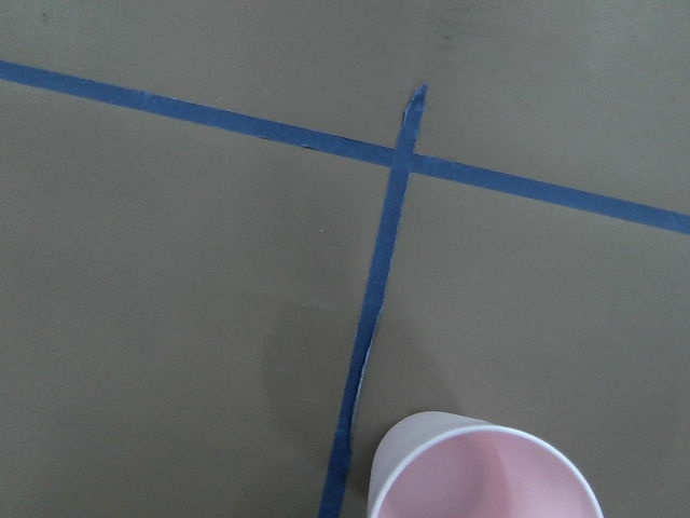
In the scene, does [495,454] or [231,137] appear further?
[231,137]

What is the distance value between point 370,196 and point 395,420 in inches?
4.33

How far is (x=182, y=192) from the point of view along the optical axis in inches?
9.81

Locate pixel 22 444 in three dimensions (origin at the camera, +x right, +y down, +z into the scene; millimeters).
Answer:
(-151, 85, 233)

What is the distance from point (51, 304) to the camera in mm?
241

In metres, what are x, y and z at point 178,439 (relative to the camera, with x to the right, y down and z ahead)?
(-0.079, 0.084, 0.236)

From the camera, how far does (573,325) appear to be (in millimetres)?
249

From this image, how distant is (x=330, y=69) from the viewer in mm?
259

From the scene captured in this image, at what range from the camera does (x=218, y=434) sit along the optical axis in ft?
0.778

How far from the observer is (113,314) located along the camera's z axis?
0.792ft

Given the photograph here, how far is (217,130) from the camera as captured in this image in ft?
0.831

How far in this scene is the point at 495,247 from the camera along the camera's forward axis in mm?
252

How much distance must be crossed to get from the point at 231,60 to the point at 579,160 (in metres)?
0.186

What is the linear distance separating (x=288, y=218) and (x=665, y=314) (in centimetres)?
19.5

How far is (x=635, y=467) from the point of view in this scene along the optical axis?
9.54 inches

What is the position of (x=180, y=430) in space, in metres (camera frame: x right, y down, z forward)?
(-0.078, 0.079, 0.237)

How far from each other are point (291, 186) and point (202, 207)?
0.149ft

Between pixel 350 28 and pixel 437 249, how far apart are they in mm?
124

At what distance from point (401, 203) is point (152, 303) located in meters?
0.132
